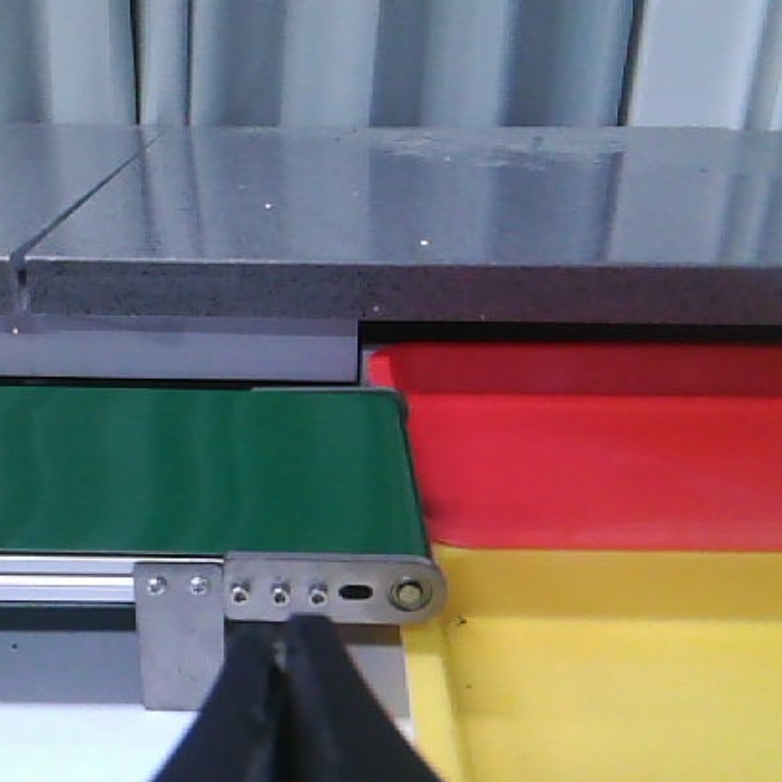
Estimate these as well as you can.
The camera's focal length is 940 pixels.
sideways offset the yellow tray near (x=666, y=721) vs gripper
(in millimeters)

right: 143

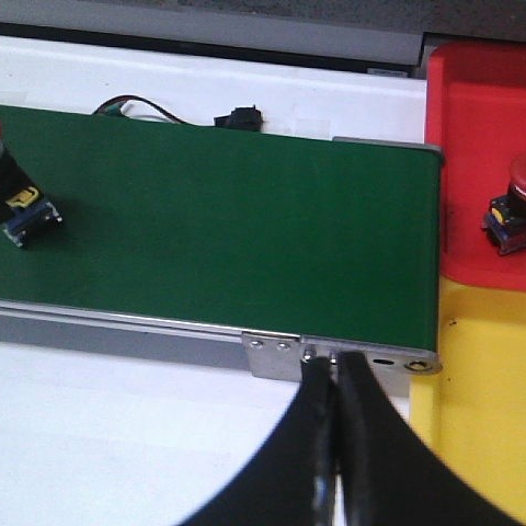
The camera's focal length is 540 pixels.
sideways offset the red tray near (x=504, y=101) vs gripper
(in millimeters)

right: 153

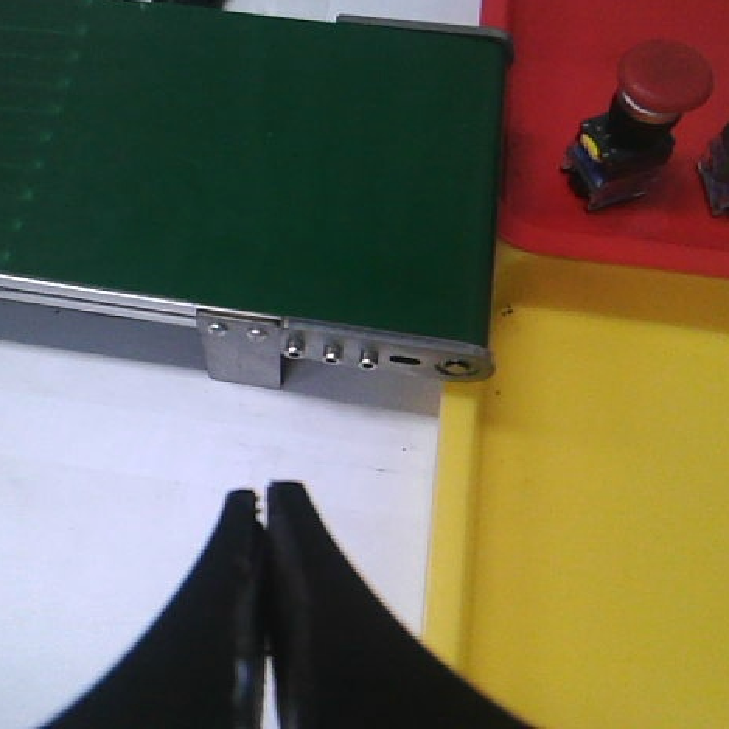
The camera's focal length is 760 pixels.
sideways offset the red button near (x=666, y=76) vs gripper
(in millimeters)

right: 160

